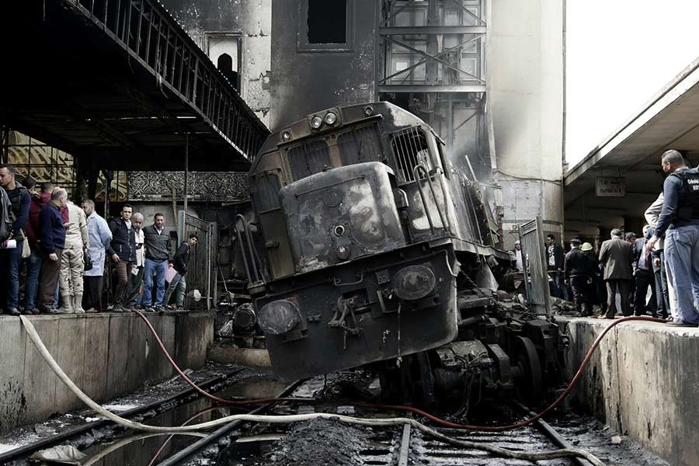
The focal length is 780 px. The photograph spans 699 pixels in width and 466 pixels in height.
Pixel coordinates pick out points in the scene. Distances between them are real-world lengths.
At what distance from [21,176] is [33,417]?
1163 cm

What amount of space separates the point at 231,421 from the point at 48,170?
14941mm

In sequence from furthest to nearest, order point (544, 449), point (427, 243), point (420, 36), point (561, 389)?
1. point (420, 36)
2. point (561, 389)
3. point (427, 243)
4. point (544, 449)

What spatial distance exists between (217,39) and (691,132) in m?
16.4

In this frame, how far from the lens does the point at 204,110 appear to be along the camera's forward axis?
50.8 feet

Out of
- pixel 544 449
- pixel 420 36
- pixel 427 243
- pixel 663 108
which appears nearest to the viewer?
pixel 544 449

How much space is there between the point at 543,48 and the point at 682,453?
71.5 ft

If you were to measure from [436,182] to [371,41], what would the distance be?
1788 cm

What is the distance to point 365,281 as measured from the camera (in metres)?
8.46

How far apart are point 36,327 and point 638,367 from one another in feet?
19.7

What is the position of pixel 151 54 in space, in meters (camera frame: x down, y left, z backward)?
(-2.97, 3.29, -13.02)

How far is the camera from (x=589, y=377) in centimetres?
921

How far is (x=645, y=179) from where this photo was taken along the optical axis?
2295 centimetres

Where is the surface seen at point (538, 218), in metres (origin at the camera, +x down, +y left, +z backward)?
(-0.23, -3.03, -12.54)

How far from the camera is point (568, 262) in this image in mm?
16781

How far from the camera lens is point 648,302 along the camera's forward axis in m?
14.6

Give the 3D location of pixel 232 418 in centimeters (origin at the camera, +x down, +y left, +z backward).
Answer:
(185, 117, -781)

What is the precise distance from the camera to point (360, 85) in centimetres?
2594

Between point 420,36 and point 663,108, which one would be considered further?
point 420,36

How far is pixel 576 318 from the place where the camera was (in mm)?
12938

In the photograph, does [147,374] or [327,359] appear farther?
[147,374]

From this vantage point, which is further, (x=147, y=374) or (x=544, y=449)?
(x=147, y=374)

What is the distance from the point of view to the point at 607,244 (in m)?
13.9
